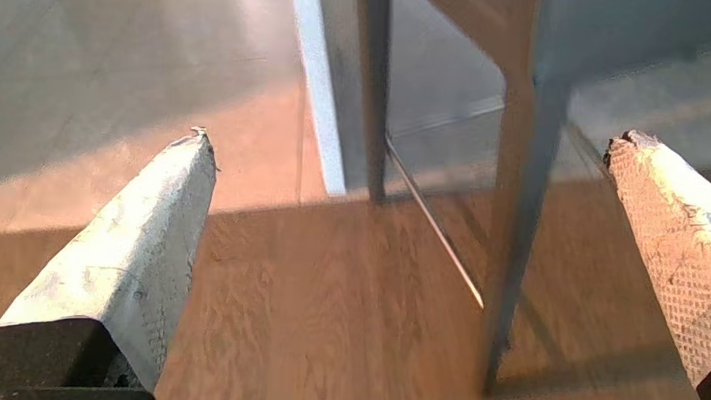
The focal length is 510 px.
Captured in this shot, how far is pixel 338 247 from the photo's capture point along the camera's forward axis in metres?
0.943

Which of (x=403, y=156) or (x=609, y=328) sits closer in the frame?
(x=609, y=328)

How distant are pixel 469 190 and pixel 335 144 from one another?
28.8cm

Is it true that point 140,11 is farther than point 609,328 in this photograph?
Yes

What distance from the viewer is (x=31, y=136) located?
1.257 meters

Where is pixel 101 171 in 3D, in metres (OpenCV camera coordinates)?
(-0.559, -0.064, 1.141)

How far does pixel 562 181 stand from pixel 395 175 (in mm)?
337

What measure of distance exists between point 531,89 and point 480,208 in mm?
636

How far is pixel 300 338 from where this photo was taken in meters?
0.829

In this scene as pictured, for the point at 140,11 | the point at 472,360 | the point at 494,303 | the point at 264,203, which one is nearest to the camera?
the point at 494,303

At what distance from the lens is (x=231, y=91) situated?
1.322m

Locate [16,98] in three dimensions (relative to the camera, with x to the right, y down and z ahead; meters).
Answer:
(-0.911, -0.273, 1.382)

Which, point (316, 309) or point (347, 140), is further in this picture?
point (347, 140)

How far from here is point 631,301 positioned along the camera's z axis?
2.706 feet

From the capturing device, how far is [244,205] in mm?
1033

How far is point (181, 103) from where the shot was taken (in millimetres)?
1303

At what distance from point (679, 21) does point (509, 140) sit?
0.149 meters

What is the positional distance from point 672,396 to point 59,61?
1.677 m

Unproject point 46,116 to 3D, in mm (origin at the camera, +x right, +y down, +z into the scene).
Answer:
(-786, -213, 1311)

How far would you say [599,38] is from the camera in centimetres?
34.3

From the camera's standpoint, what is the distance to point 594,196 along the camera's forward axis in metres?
0.980

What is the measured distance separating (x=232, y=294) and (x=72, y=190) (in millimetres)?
482

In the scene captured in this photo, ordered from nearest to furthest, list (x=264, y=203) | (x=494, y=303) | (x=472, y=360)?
(x=494, y=303)
(x=472, y=360)
(x=264, y=203)
